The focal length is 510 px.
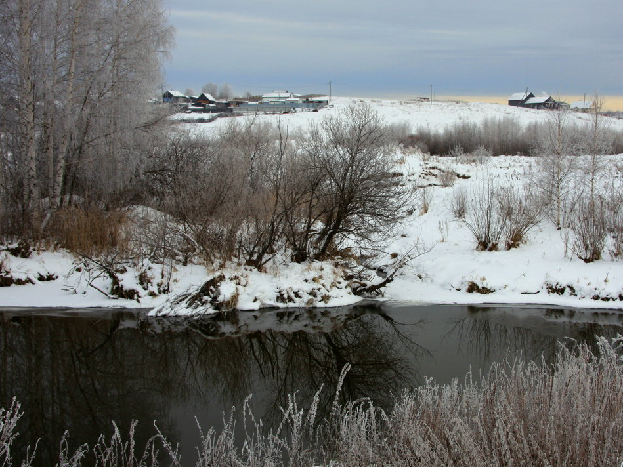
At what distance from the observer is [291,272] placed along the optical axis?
13.3 metres

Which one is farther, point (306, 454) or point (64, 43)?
point (64, 43)

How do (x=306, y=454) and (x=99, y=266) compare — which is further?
(x=99, y=266)

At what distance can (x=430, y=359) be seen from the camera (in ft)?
30.2

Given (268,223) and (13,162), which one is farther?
(13,162)

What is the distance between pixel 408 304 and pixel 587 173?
8270 mm

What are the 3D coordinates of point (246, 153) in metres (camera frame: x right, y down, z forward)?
(-2.21, -2.74, 17.79)

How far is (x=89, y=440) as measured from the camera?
6736 millimetres

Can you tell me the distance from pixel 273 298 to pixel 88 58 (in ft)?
33.1

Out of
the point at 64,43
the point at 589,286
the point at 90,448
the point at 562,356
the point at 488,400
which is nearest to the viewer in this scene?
the point at 488,400

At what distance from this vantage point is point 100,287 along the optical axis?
13.1m

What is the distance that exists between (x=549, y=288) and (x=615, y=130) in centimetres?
3040

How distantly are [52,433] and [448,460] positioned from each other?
215 inches

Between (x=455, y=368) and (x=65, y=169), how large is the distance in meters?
15.4

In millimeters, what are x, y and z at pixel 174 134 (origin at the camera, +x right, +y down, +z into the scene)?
(-5485, -3969, 20976)

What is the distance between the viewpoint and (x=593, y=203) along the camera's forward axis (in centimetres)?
1420

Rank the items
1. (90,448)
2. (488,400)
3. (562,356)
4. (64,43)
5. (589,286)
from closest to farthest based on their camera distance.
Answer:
1. (488,400)
2. (90,448)
3. (562,356)
4. (589,286)
5. (64,43)

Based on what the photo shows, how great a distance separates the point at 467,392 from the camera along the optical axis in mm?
5477

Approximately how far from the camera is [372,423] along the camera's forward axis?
466cm

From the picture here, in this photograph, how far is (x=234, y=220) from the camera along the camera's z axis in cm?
1325

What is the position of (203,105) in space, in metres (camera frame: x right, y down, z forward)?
(-12.99, -15.39, 62.73)

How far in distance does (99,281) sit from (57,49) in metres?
7.55

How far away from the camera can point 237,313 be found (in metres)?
12.2
